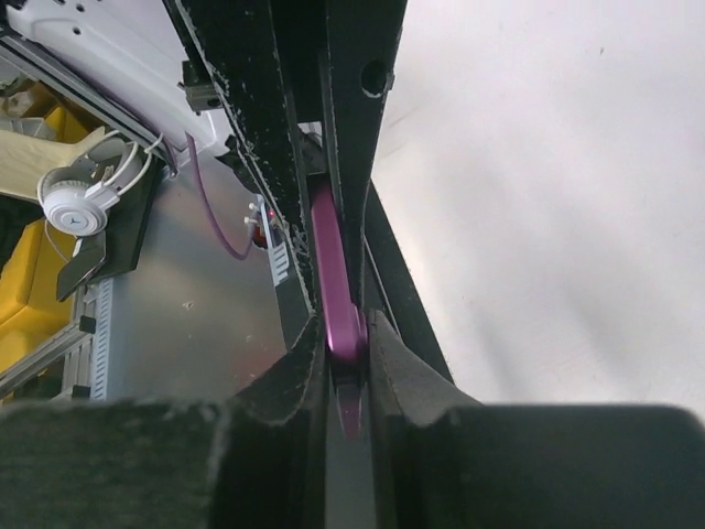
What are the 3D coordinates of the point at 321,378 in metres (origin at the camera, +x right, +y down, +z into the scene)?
(-0.007, 0.023, 0.093)

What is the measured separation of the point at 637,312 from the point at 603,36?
293mm

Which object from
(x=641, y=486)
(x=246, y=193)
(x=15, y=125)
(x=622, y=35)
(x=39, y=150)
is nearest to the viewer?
(x=641, y=486)

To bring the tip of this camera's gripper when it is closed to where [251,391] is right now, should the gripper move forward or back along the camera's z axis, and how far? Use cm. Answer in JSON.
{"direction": "back", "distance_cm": 6.6}

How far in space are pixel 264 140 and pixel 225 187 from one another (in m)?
0.597

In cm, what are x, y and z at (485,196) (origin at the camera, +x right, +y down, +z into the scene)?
(13.3, -7.4, 43.4)

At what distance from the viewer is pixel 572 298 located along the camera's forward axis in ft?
1.165

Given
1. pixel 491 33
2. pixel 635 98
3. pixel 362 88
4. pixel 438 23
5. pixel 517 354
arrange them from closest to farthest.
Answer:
pixel 362 88, pixel 517 354, pixel 635 98, pixel 491 33, pixel 438 23

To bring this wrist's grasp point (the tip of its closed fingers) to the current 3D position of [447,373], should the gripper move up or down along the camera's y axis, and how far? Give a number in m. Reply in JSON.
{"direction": "down", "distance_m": 0.075}

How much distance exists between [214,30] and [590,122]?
40.8cm

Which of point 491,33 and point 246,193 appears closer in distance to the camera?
point 491,33

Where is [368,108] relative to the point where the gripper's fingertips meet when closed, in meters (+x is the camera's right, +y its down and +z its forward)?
(0.005, -0.062, -0.032)

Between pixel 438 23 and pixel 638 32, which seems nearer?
pixel 638 32

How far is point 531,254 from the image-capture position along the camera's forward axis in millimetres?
387

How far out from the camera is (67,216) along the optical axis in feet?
2.386

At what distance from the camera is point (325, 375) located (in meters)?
0.100

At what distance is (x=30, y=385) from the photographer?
0.763m

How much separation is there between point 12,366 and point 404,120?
0.795m

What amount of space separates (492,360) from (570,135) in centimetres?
23.1

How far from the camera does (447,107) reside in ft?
1.662

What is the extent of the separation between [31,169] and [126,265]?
5.260 feet

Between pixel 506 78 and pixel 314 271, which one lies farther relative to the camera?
pixel 506 78

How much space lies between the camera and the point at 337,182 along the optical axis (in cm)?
12.8

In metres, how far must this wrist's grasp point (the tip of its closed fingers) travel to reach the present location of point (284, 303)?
0.374

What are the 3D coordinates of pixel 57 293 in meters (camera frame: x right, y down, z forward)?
(-0.540, 0.042, 0.777)

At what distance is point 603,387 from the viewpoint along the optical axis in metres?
0.320

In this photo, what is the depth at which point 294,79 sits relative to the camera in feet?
0.374
